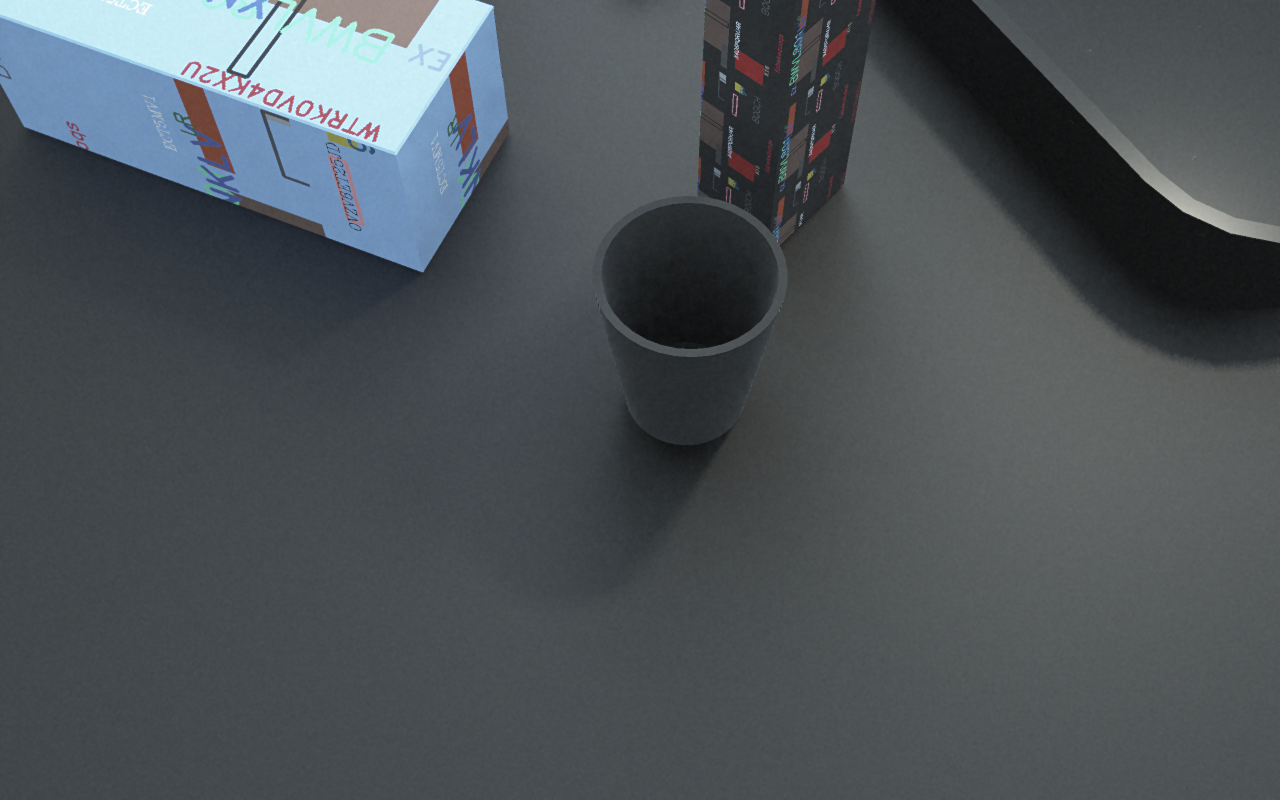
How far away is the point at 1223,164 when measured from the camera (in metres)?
0.617

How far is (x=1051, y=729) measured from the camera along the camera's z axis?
19.76 inches

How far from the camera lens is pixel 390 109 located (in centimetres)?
54.3

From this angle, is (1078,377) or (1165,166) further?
(1165,166)

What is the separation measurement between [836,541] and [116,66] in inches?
12.57

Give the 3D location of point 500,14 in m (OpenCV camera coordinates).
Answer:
(-0.062, -0.171, 0.666)

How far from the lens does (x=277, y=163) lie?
0.572 m

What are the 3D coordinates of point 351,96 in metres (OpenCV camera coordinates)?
(-0.105, -0.110, 0.546)

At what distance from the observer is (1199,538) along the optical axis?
536 millimetres

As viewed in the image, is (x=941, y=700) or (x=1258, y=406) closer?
(x=941, y=700)

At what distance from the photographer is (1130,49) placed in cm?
64.9

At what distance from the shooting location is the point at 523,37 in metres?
0.659

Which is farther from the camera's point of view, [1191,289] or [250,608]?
[1191,289]

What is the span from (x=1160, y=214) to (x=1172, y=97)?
0.314ft

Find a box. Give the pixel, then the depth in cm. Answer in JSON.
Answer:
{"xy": [276, 103], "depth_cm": 54.5}

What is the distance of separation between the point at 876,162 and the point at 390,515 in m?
0.247

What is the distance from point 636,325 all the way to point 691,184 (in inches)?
3.63

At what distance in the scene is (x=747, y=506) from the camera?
54.4 centimetres
